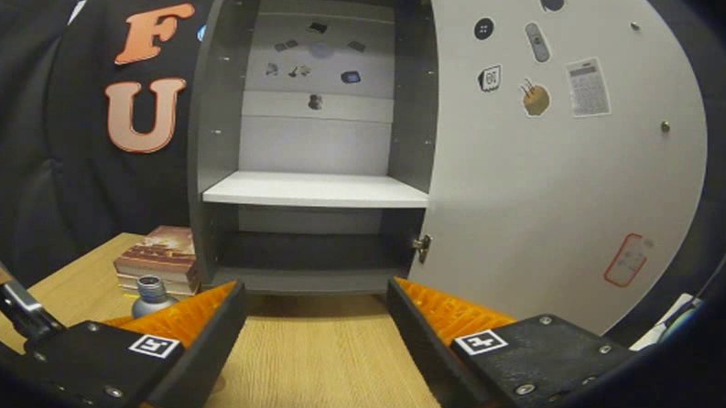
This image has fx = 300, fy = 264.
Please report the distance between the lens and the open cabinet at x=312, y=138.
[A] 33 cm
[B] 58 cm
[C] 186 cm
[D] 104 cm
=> [A]
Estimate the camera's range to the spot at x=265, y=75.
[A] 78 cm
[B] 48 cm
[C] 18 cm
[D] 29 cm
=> [D]
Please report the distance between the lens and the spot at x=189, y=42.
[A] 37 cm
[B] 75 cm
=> [A]
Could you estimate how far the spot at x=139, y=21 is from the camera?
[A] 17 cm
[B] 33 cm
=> [B]
